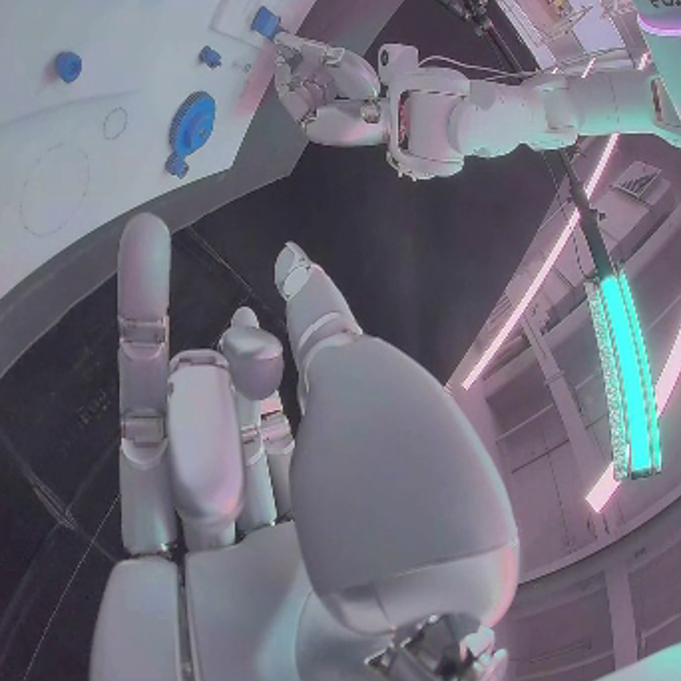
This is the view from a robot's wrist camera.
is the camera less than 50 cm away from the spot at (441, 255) no
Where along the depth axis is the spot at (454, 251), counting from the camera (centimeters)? ~114.2 cm
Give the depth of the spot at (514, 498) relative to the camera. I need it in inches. ~79.8 in
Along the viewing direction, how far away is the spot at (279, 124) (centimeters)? ~48.4 cm
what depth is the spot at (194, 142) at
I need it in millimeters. ~237 mm
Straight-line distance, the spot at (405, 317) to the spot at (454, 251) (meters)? ~0.335 m
